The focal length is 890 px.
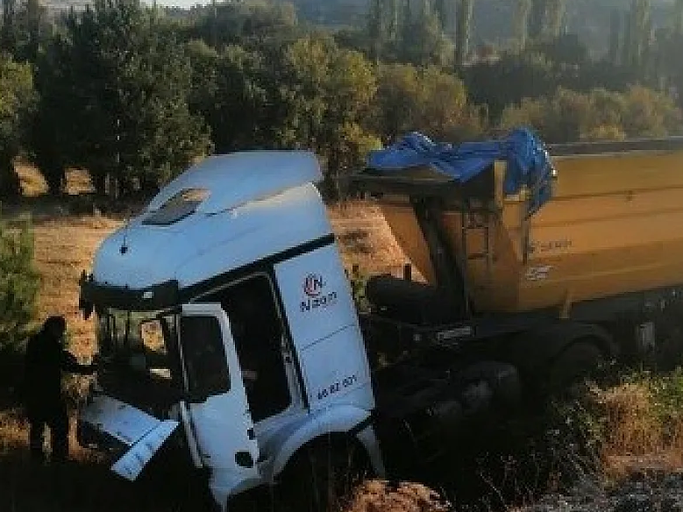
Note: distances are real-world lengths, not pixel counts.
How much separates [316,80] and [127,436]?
76.9ft

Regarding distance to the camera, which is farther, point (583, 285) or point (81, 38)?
point (81, 38)

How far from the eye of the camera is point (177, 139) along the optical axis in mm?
24792

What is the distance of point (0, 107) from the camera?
93.1 feet

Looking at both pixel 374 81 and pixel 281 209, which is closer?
pixel 281 209

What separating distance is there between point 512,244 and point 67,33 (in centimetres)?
1999

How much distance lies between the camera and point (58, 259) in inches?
610

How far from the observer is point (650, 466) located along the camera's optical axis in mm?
6544

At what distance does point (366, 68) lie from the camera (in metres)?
31.7

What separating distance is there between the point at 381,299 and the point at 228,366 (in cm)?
297

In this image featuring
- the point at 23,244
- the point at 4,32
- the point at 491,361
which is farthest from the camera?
the point at 4,32

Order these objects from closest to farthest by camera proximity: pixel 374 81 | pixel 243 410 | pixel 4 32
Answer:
pixel 243 410
pixel 374 81
pixel 4 32

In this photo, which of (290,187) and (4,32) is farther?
(4,32)

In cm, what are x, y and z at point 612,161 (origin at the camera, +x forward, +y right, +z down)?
(866, 268, -93)

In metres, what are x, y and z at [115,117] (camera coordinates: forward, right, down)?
(24.05, -6.00, -3.69)

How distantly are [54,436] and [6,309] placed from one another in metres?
2.40

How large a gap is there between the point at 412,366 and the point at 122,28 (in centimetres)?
1875

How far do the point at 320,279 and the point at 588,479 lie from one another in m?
2.59

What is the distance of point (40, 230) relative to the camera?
18.3m

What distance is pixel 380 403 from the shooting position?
7.69 meters

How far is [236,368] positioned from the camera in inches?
258

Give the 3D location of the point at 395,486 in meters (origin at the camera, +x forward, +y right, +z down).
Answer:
(7.22, 0.44, 1.87)

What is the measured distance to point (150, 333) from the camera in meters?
6.90
